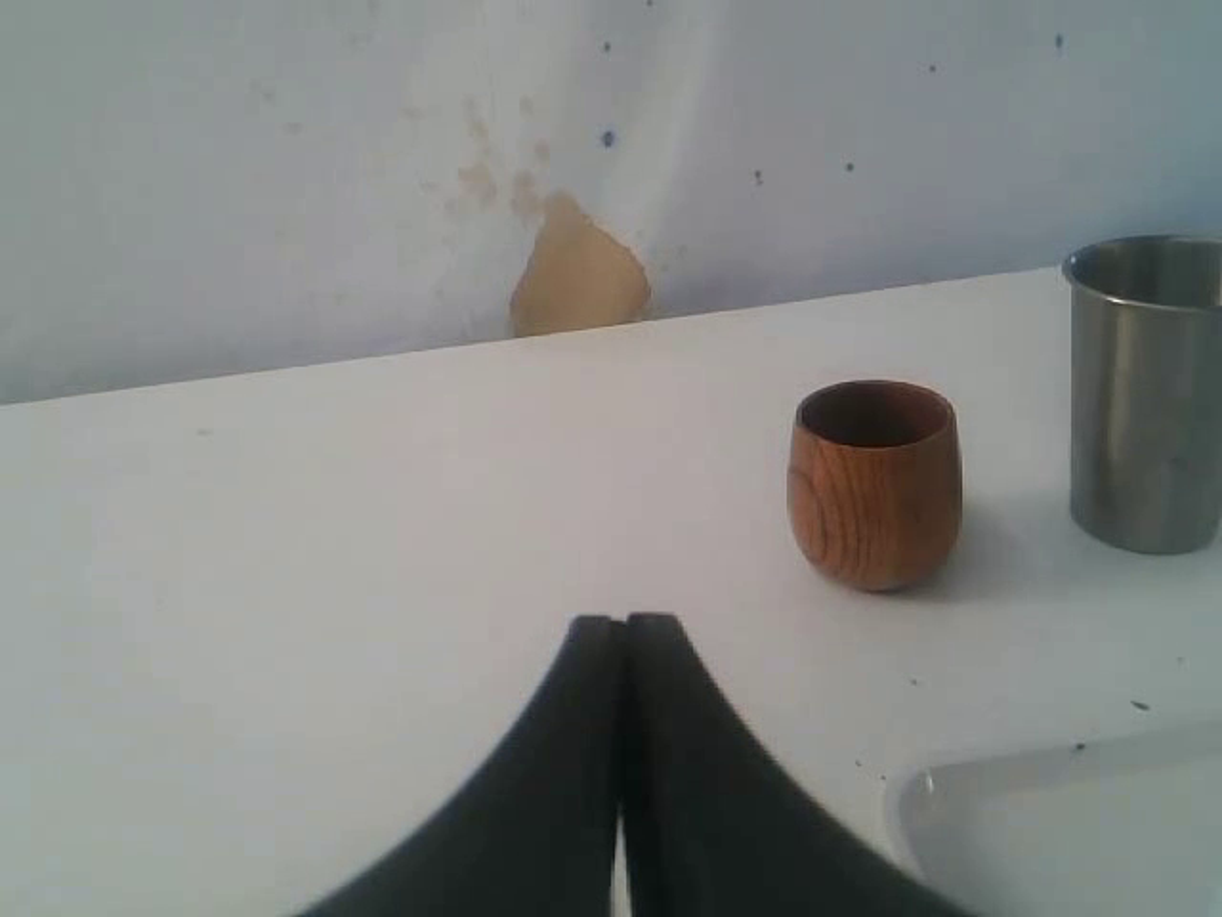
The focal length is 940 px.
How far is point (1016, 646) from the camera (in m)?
0.38
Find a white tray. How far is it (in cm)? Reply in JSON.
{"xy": [1070, 831], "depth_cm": 30.0}
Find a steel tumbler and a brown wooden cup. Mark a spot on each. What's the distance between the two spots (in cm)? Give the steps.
Steel tumbler: pixel (1150, 392), depth ~ 37.5 cm
Brown wooden cup: pixel (877, 484), depth ~ 37.9 cm
Gap across the image ~ 11.2 cm
Depth gap = 37.9 - 37.5 = 0.4 cm
Straight-line distance = sqrt(gap across the image**2 + depth gap**2) = sqrt(11.2**2 + 0.4**2) = 11.2 cm
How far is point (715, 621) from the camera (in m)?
0.41
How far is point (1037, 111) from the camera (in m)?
0.71
